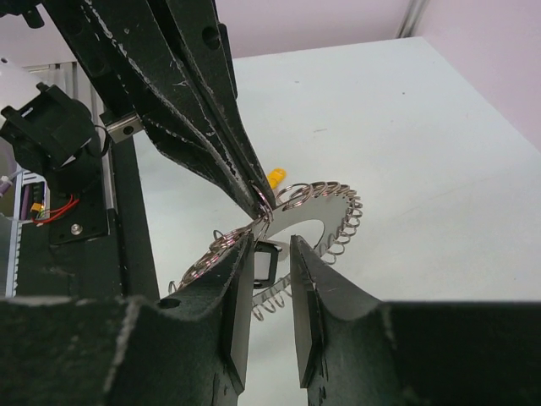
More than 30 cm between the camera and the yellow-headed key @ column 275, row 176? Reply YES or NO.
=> YES
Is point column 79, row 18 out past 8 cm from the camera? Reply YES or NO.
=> YES
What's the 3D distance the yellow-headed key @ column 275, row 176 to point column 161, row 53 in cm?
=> Looks like 38 cm.
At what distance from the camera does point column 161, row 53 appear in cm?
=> I'd estimate 13 cm.
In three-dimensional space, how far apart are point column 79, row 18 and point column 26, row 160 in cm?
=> ~32 cm
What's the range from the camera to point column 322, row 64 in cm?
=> I'd say 70 cm.
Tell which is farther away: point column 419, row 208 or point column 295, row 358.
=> Point column 419, row 208 is more distant.
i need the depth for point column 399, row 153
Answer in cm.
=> It's roughly 57 cm from the lens.
